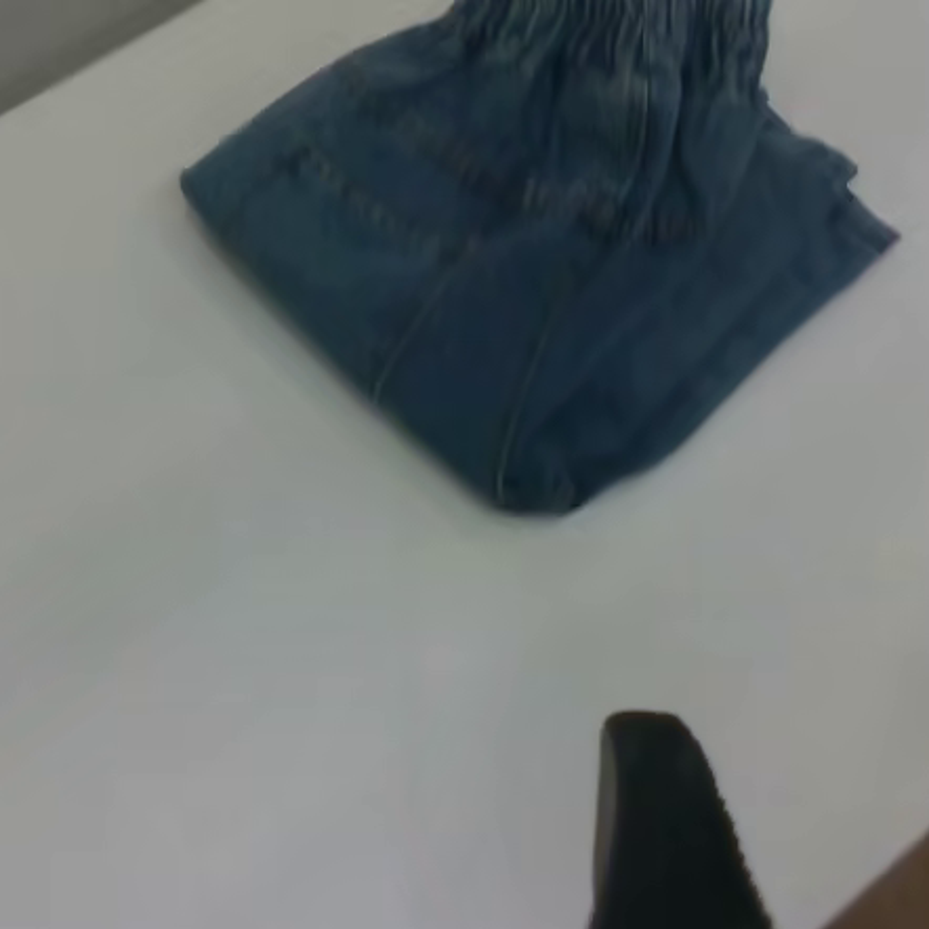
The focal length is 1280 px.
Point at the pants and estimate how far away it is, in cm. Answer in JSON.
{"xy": [537, 274], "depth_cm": 62.3}
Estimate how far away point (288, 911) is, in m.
0.537
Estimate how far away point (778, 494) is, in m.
0.620
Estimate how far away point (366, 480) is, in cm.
62.0
